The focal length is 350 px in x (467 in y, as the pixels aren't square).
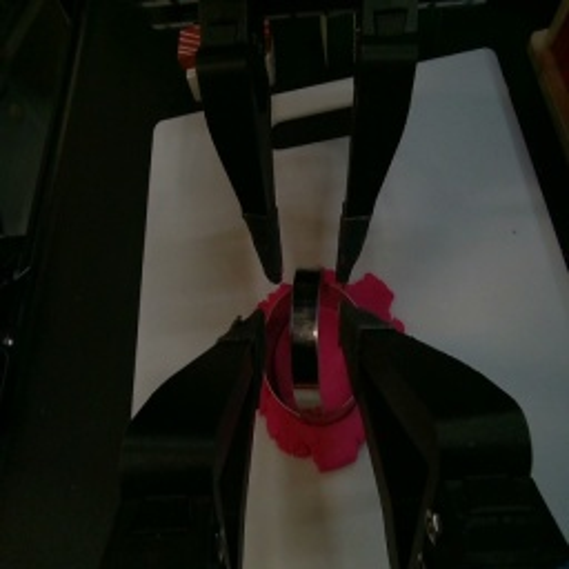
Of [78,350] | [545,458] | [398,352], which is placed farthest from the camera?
[78,350]

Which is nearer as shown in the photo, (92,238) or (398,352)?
(398,352)

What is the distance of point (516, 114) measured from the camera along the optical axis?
242 millimetres

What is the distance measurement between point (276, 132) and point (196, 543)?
0.240 meters

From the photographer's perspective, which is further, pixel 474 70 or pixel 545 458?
pixel 474 70

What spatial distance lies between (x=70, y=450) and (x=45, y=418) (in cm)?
2.6

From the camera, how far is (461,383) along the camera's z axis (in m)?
0.081

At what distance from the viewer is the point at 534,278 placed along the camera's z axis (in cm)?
20.8

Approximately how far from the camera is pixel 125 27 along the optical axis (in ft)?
1.093

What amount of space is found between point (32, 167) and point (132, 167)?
92mm

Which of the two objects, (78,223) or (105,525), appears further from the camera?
(78,223)

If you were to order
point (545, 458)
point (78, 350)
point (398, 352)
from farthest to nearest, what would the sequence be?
point (78, 350), point (545, 458), point (398, 352)

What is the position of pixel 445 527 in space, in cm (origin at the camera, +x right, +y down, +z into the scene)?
(3.2, 3.6, 6.9)

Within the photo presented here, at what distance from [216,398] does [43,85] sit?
0.357 metres

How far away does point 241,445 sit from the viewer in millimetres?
108

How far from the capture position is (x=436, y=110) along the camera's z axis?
0.832ft

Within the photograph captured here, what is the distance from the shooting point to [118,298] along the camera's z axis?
245 millimetres

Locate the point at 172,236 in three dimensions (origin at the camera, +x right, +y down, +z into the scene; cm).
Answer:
(-8.2, -2.6, 25.4)

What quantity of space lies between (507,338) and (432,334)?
4.2 cm

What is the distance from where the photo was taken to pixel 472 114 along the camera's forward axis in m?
0.248

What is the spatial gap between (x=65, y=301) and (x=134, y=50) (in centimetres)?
18.8

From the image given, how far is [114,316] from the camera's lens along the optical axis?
24.2cm

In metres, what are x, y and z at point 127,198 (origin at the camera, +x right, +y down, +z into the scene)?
(-0.122, -0.050, 0.271)
